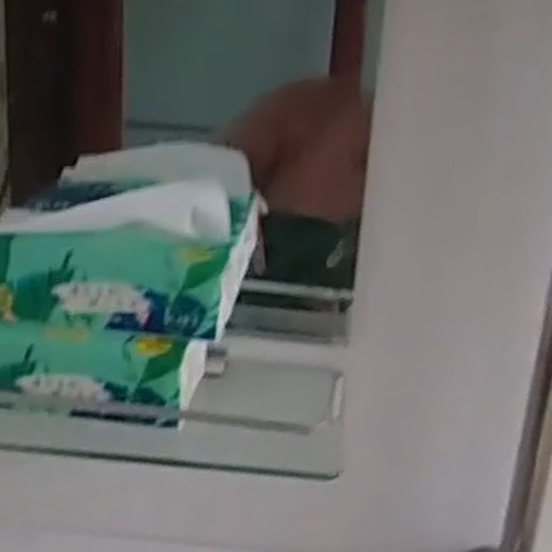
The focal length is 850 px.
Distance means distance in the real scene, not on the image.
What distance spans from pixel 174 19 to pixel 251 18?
17.0cm

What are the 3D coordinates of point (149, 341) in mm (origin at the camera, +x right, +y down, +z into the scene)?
(-80, 42, 545)

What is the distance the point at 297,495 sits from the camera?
0.735 meters

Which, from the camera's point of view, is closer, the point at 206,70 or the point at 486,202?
the point at 486,202

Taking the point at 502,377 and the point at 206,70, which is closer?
the point at 502,377

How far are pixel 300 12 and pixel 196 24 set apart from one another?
23.5cm

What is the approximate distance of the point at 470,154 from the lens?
0.577 m

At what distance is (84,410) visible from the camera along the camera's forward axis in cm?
55.7

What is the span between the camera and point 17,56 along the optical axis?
182.0 cm

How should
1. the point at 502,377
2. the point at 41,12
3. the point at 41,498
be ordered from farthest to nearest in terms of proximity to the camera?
the point at 41,12 → the point at 41,498 → the point at 502,377

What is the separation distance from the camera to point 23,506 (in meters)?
0.756

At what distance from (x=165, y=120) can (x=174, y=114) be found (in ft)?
0.092

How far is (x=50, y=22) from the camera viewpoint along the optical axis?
5.717ft

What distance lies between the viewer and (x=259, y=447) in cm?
64.7

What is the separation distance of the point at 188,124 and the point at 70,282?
1405 mm

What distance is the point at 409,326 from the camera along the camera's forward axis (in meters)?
0.624

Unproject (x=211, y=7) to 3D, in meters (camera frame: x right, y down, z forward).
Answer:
(-0.136, -0.567, 1.772)

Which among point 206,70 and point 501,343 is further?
point 206,70

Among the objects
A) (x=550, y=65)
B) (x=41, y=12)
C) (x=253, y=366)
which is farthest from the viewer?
(x=41, y=12)

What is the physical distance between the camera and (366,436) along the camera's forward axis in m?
0.669

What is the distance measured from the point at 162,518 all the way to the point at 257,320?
193 millimetres

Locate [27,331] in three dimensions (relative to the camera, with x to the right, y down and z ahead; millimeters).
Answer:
(-159, 35, 550)

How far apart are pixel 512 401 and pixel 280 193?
73.6 cm
